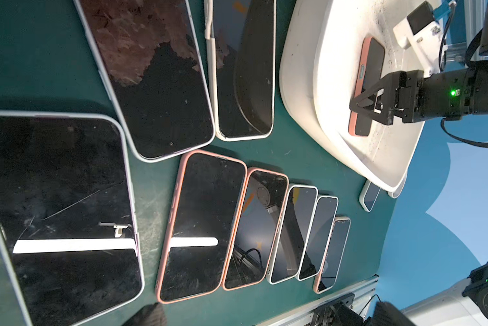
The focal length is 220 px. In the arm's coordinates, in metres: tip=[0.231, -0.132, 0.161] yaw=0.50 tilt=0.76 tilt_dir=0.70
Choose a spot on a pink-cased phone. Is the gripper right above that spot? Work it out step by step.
Pink-cased phone: pixel (194, 152)
Spot straight below the gripper: (157, 200)
Error right in the image ≈ 0.036 m
Error up in the image ≈ 0.039 m
Image right, in the arm's axes = (cos(yaw), sin(yaw)) = (cos(0.50), sin(0.50)) = (0.878, 0.479)
Image up, in the arm's axes = (-sin(yaw), cos(yaw)) = (-0.479, 0.878)
Move = error right × image right + error up × image up = 0.036 × (0.878, 0.479) + 0.039 × (-0.479, 0.878) = (0.013, 0.051) m
Goal = tip + move = (0.231, -0.132) + (0.013, 0.051) = (0.244, -0.081) m
Distance to move = √(0.013² + 0.051²) = 0.053 m
Lined up (within 0.02 m)? 0.053 ≥ 0.02, so no
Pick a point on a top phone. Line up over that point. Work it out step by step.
Top phone: pixel (132, 6)
Spot straight below the gripper: (157, 200)
Error right in the image ≈ 0.004 m
Error up in the image ≈ 0.138 m
Image right, in the arm's axes = (cos(yaw), sin(yaw)) = (cos(0.50), sin(0.50)) = (0.878, 0.479)
Image up, in the arm's axes = (-sin(yaw), cos(yaw)) = (-0.479, 0.878)
Move = error right × image right + error up × image up = 0.004 × (0.878, 0.479) + 0.138 × (-0.479, 0.878) = (-0.063, 0.123) m
Goal = tip + move = (0.231, -0.132) + (-0.063, 0.123) = (0.168, -0.009) m
Distance to move = √((-0.063)² + 0.123²) = 0.138 m
Lined up to begin with (within 0.02 m)? 0.138 ≥ 0.02, so no
